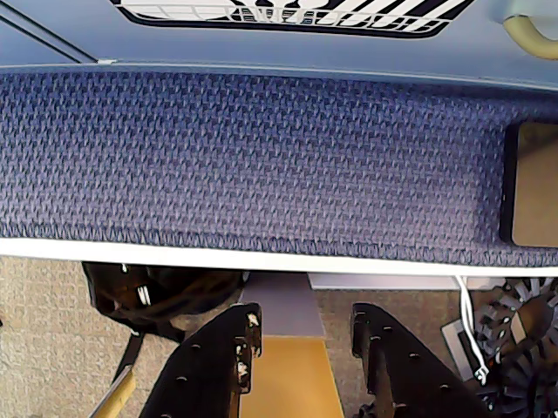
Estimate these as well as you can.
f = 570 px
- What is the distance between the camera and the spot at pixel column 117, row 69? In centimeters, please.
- 24.7 cm.
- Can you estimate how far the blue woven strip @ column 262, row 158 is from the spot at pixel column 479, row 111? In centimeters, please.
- 10.0 cm.
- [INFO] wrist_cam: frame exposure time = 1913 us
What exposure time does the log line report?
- 1913 us
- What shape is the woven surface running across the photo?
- It is a long, wide rectangular strip.
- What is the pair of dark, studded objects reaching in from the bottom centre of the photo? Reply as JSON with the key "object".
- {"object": "gripper fingers"}
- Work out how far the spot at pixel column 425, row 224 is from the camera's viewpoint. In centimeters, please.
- 26.0 cm.
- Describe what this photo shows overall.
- The view is of a woven surface with a pale edge, with a bluish panel along the top of the photo. Below the edge there is a beige speckled floor with a dark bag-like item and some dark equipment on it. Two dark gripper fingers reach in from the bottom.
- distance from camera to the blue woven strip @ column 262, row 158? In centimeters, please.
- 25.3 cm.
